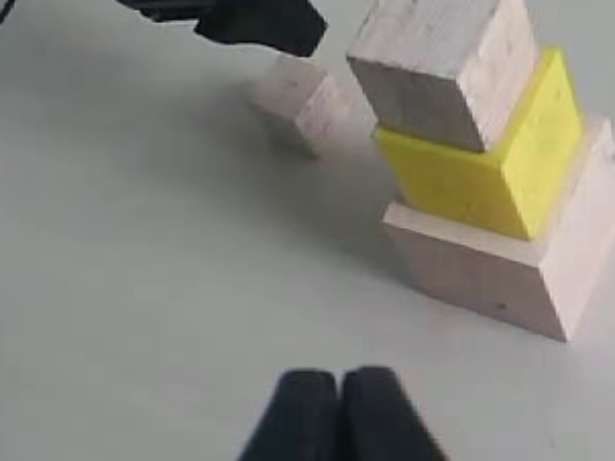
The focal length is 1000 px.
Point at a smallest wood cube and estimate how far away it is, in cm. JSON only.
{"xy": [300, 100], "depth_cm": 58.5}
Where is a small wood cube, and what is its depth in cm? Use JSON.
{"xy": [444, 49], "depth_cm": 35.9}
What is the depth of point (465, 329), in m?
0.51
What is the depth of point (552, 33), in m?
0.59
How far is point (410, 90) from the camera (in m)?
0.37
